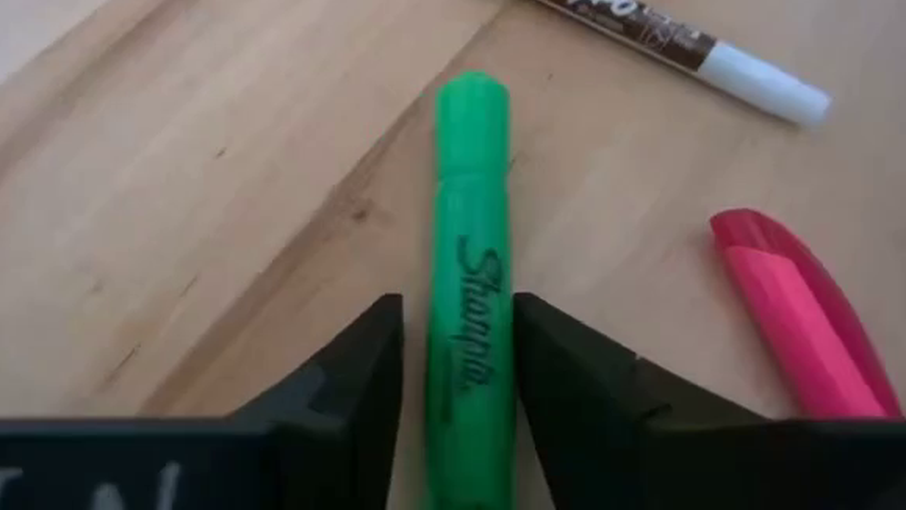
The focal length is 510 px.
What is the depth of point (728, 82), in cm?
11.6
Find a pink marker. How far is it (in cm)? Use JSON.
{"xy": [792, 315], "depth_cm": 9.4}
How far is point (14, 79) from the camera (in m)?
0.123
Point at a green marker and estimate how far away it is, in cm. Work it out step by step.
Location: (468, 244)
Edges: (431, 290), (510, 290)
Size in the image = 510 − 431 = 79 px
Physical size ≈ 1.5 cm
Depth = focal length × physical size / size in the image = 510 × 1.5 / 79 = 9.7 cm
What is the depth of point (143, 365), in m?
0.100
